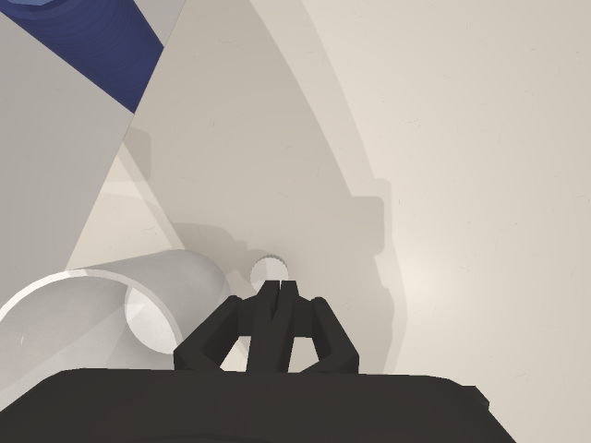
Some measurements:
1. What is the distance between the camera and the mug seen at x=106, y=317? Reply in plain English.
Roughly 16.4 cm from the viewpoint.
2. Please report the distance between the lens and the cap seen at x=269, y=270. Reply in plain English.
The cap seen at x=269, y=270 sits about 17.4 cm away.
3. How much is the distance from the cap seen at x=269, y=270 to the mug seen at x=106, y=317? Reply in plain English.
It comes to 11.6 cm.
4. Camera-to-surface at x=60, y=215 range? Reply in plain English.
Its depth is about 90.8 cm.
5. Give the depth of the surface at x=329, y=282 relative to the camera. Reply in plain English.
Maybe 19.6 cm.
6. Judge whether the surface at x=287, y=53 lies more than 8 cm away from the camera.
Yes
